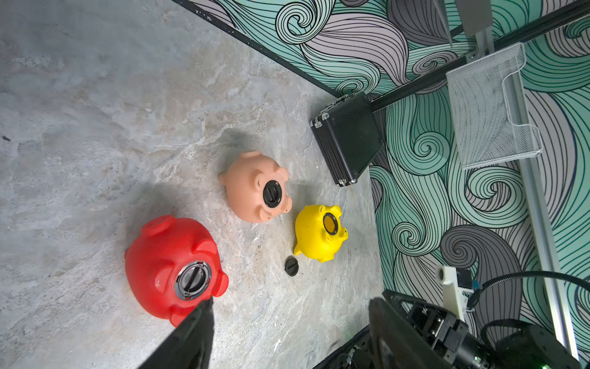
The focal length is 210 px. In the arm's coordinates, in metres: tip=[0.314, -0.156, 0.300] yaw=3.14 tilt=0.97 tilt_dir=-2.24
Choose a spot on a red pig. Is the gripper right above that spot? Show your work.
Red pig: pixel (166, 255)
Where the gripper would land: (177, 268)
Gap right in the image ≈ -0.012 m
Gap up in the image ≈ 0.014 m
Image right, in the arm's axes = (cos(yaw), sin(yaw)) = (cos(3.14), sin(3.14)) = (-1.000, 0.002)
Image up, in the arm's axes = (-sin(yaw), cos(yaw)) = (-0.002, -1.000)
Move = gap right * image right + gap up * image up = -0.012 * (-1.000, 0.002) + 0.014 * (-0.002, -1.000) = (0.012, -0.014) m
Target = tip + move = (0.314, -0.156) + (0.012, -0.014) = (0.326, -0.170) m
Distance to move = sqrt(0.012^2 + (-0.014)^2) = 0.018 m
Lined up (within 0.02 m)? 0.018 < 0.02, so yes
